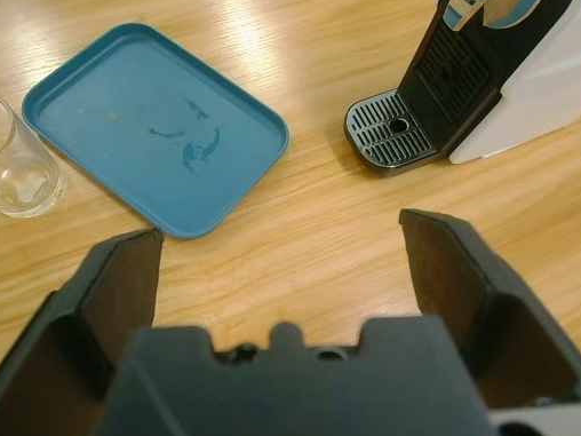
From the viewpoint of this photo, the blue tray @ (154, 124) is 357 millimetres away.
Comparing pixel (15, 229) with pixel (477, 208), the object at greater depth is pixel (477, 208).
The camera is separated from pixel (487, 25) by 255 millimetres.
Weighing pixel (340, 276) against pixel (235, 50) for camera distance, the nearer is pixel (340, 276).
Seen from the camera, pixel (466, 158) lies at a depth of 369 millimetres.
The camera sees pixel (192, 292) at a depth of 294 millimetres.
